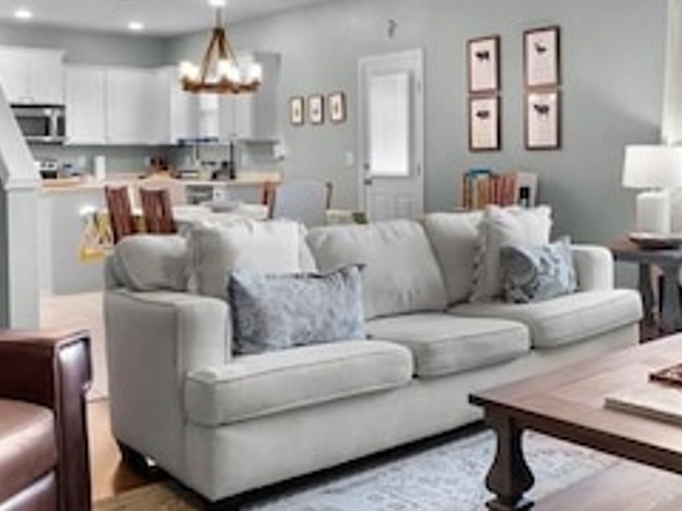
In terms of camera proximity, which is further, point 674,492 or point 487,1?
point 487,1

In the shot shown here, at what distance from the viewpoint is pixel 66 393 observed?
8.62 ft

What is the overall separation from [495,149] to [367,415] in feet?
13.2

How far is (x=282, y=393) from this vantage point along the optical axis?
2.88 meters

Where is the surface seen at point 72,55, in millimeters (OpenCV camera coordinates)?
(-3112, -2453, 10753)

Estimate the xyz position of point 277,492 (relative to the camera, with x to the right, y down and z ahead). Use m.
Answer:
(-0.19, 0.79, 3.07)

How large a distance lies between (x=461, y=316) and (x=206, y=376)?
1306 millimetres

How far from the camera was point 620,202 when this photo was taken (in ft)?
18.6

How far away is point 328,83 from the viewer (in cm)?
862

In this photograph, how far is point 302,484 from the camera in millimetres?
3136

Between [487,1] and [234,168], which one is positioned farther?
[234,168]

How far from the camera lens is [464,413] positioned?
341cm

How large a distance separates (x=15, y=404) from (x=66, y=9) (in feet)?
25.3

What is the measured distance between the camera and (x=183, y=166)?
37.7 ft

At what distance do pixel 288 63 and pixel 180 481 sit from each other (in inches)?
266

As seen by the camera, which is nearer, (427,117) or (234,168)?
(427,117)

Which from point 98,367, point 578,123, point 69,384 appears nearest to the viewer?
point 69,384

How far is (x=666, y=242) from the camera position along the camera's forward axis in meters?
4.65

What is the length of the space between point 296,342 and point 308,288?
21cm

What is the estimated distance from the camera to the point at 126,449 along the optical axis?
3.45 meters

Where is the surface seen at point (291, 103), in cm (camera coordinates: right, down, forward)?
(-49, -166, 923)

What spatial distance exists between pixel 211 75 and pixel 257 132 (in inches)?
39.6

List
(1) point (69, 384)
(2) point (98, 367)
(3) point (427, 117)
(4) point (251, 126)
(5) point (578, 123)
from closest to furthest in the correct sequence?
(1) point (69, 384), (2) point (98, 367), (5) point (578, 123), (3) point (427, 117), (4) point (251, 126)
